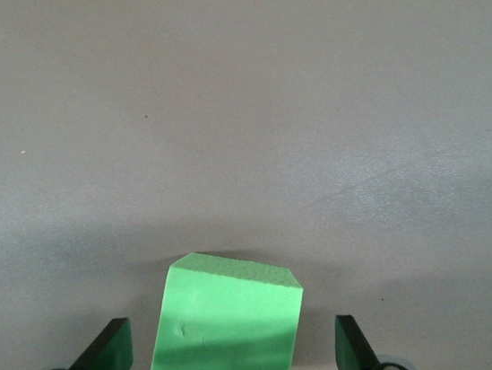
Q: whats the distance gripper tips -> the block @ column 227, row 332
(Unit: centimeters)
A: 2.0 cm
